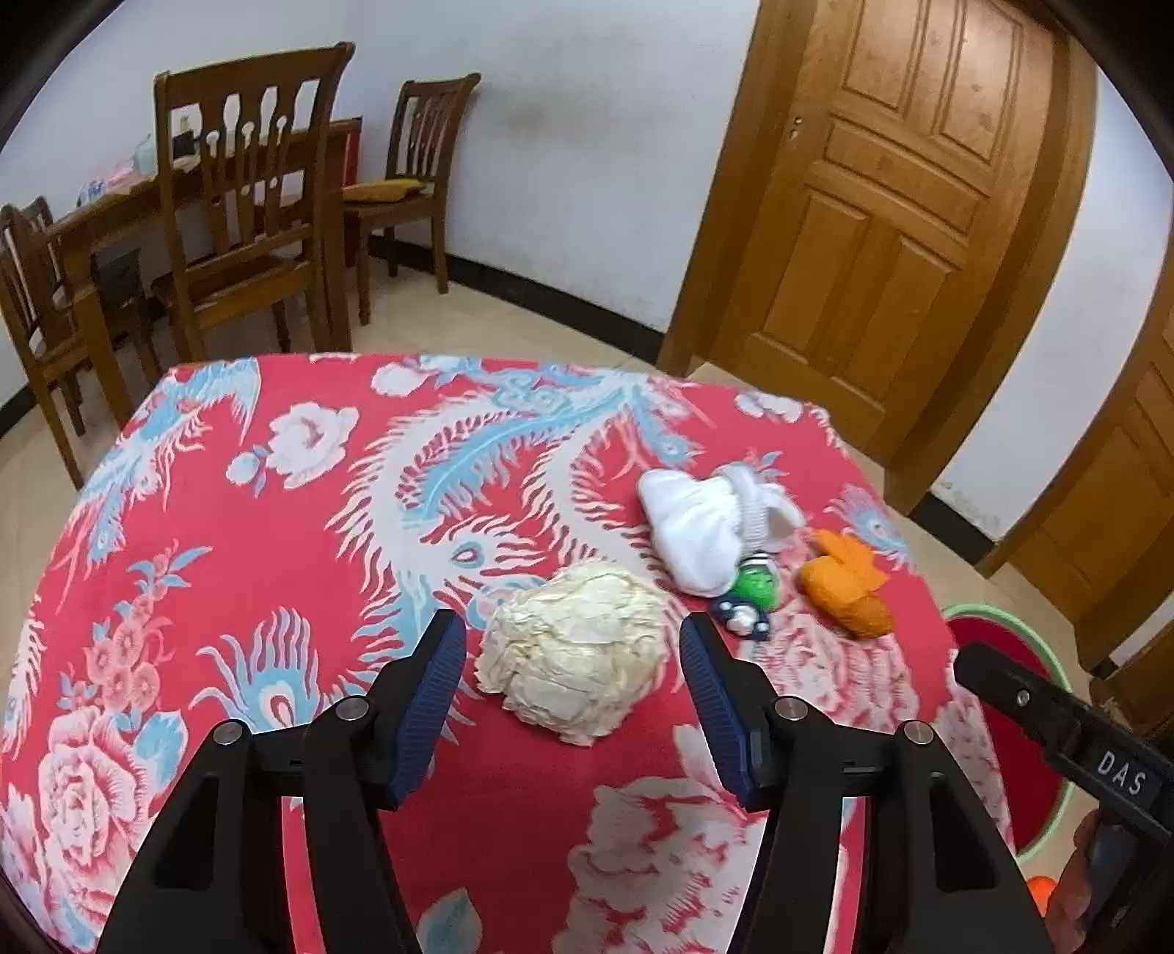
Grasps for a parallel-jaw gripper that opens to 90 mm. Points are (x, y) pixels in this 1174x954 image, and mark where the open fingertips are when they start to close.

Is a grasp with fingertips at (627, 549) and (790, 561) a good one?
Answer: Yes

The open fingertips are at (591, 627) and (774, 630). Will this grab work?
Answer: No

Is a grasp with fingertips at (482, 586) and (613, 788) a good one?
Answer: Yes

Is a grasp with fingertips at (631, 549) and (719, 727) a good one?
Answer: No

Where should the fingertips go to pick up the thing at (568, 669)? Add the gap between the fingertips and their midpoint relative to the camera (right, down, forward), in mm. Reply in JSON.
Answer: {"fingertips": [[511, 578], [655, 750]], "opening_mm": 86, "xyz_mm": [1, 58, 157]}

